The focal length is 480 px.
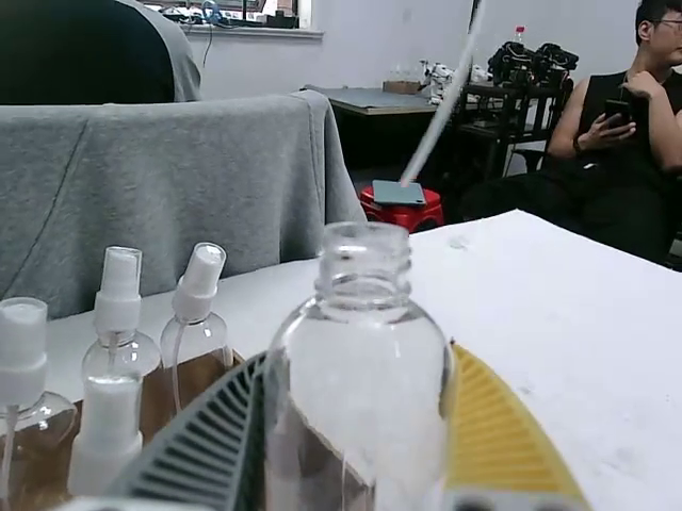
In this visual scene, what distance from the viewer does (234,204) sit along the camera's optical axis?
0.565m

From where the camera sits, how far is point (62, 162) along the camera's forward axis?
17.87 inches

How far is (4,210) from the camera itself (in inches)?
17.87

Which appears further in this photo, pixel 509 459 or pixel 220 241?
pixel 220 241

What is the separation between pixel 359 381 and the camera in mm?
93

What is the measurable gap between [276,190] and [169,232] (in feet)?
0.469

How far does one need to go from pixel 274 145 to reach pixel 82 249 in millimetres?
240

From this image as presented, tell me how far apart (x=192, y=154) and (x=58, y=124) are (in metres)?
0.125

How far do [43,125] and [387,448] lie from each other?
46.7 cm

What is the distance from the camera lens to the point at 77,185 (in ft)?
1.536

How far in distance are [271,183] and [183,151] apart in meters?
0.119

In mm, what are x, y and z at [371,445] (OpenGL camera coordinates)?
(5, -37, -94)

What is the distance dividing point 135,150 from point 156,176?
1.29 inches

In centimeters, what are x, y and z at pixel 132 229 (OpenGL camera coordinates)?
(-21.9, 2.8, -50.2)

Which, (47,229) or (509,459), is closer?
(509,459)

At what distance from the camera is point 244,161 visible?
1.838 feet

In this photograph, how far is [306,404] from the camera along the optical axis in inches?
3.79

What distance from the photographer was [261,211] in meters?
0.596

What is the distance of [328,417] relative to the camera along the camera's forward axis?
94 millimetres

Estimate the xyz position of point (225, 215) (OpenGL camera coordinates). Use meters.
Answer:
(-0.137, 0.047, -0.559)
